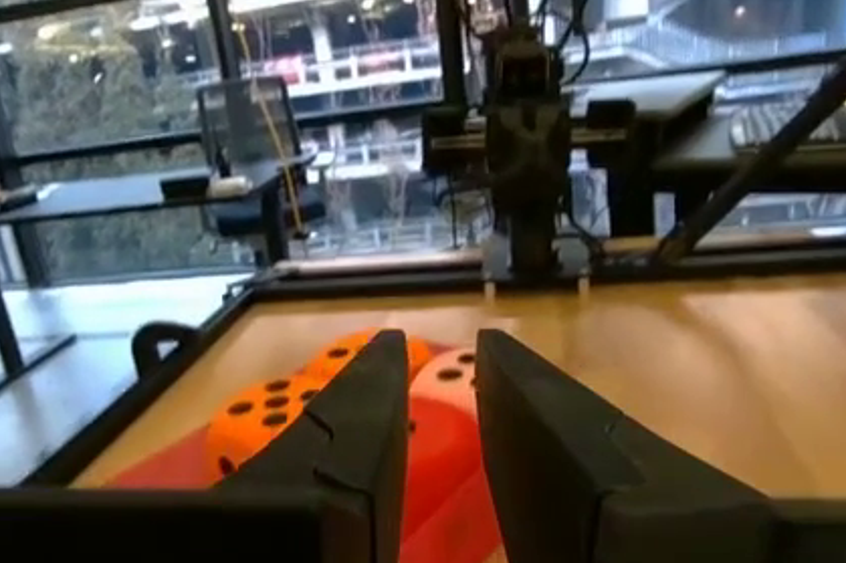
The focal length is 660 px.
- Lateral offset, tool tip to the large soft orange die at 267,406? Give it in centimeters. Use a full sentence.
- The left-right offset of the large soft orange die at 267,406 with respect to the end effector is 7.9 cm left.
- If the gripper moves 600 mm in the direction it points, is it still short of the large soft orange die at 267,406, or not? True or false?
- false
